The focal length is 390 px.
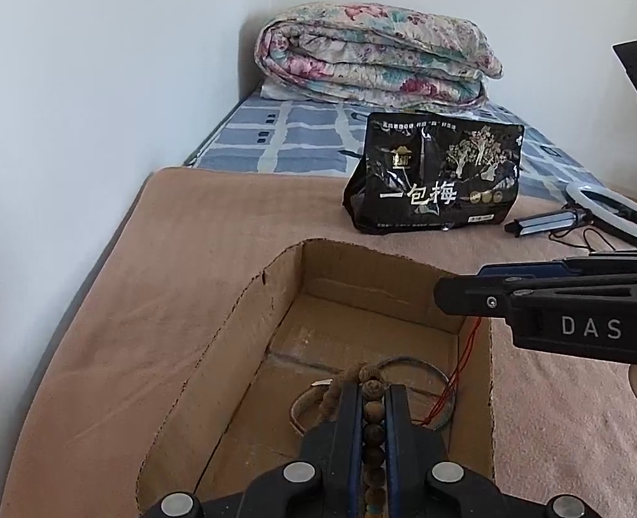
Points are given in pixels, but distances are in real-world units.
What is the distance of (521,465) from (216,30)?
3.076 feet

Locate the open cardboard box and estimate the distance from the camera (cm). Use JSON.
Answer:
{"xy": [217, 353], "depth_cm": 24.3}

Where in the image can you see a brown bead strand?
(373,436)

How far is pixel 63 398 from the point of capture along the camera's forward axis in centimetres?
25.6

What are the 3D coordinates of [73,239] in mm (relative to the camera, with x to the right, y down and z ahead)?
(-263, -27, 361)

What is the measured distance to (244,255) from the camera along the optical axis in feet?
1.399

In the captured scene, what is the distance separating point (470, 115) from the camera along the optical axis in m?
1.197

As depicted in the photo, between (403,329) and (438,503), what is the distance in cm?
28.0

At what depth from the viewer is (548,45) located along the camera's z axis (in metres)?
1.357

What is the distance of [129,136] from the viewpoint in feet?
1.539

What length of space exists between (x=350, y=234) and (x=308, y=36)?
79.8 centimetres

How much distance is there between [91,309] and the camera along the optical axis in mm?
339

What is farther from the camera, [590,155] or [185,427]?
[590,155]

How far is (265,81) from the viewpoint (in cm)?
110.6

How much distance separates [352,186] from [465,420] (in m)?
0.328

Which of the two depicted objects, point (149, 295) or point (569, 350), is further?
point (149, 295)

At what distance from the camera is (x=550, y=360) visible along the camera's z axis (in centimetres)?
32.0

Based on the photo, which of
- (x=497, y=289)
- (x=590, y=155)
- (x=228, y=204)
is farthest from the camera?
(x=590, y=155)

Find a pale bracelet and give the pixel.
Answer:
(306, 404)

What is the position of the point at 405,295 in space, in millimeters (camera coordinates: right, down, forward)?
(77, 32, 341)
